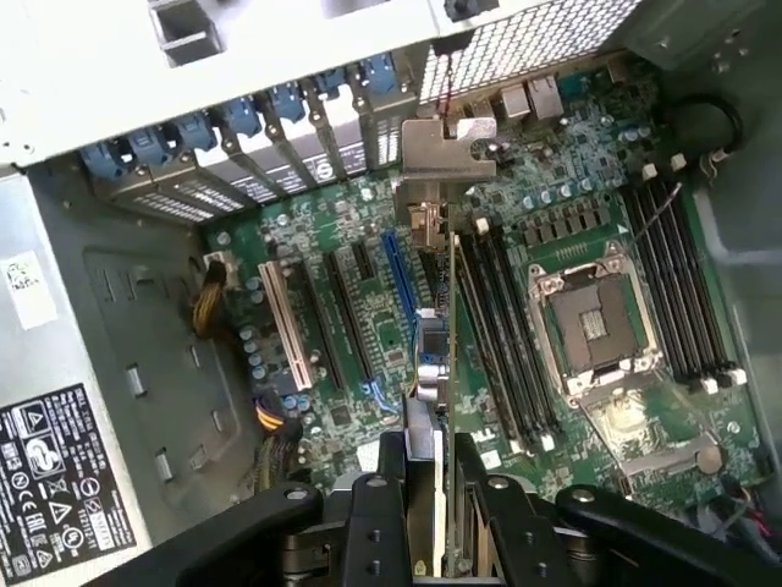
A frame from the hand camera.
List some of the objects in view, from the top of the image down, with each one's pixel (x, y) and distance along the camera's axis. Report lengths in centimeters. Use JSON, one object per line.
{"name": "black cable bundle", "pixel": [716, 102], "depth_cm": 27.5}
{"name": "green computer motherboard", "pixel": [559, 195], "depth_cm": 32.1}
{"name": "black memory slot", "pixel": [330, 259], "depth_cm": 31.3}
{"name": "black memory slot", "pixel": [694, 261], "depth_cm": 32.1}
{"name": "black memory slot", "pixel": [367, 270], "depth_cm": 31.4}
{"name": "white PCI slot", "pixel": [270, 273], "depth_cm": 30.9}
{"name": "black memory slot", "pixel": [670, 274], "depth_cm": 32.1}
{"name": "blue PCIe slot", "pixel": [406, 292], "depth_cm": 31.5}
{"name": "black cable bundle", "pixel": [205, 310], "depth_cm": 25.5}
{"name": "black memory slot", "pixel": [695, 311], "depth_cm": 32.3}
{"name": "CPU socket", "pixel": [593, 322], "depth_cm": 32.4}
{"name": "black memory slot", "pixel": [675, 352], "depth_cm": 32.3}
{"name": "black memory slot", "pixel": [335, 371], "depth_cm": 31.4}
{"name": "black memory slot", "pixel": [539, 388], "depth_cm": 32.3}
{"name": "black cable bundle", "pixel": [274, 459], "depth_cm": 24.7}

